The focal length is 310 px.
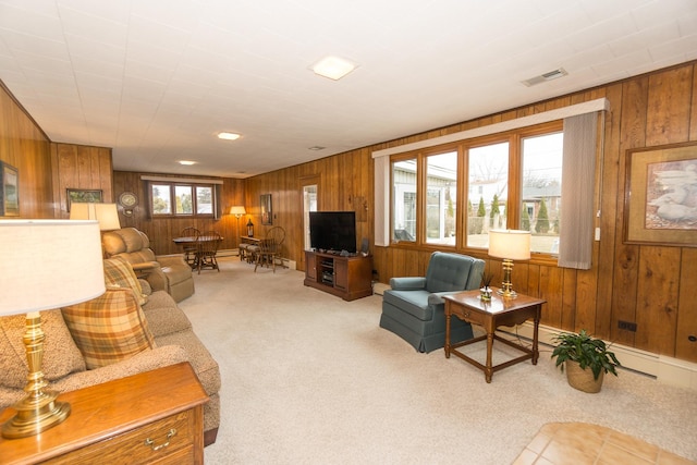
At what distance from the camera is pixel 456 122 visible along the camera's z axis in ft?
12.7

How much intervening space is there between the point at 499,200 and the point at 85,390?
3.77 meters

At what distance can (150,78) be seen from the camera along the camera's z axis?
259 cm

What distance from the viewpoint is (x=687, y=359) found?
2.43 metres

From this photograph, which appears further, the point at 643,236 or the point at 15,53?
the point at 643,236

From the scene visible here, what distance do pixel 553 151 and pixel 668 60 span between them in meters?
1.00

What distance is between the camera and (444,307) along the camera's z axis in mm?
2930

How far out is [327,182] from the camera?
20.4ft

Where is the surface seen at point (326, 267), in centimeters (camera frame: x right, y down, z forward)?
(-39, 61, 541)

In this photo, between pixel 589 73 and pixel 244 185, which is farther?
pixel 244 185

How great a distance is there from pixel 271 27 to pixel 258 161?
5.07 m

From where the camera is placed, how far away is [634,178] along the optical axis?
2623mm

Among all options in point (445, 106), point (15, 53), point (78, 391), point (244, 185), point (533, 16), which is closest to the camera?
point (78, 391)

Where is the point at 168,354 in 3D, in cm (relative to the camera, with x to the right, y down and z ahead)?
(-87, 59, 150)

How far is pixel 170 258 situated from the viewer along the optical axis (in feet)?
17.1

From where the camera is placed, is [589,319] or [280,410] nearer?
[280,410]

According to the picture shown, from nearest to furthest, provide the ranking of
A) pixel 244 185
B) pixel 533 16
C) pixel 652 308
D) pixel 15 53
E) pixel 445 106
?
pixel 533 16 < pixel 15 53 < pixel 652 308 < pixel 445 106 < pixel 244 185

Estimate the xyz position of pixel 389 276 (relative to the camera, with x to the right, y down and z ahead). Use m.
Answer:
(0.65, 0.70, 4.96)

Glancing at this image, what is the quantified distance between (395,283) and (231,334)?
1.95 metres

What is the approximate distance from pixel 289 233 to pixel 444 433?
20.2 ft

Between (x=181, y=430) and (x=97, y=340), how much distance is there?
66 cm

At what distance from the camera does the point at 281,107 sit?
3322mm

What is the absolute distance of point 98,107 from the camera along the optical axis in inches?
130
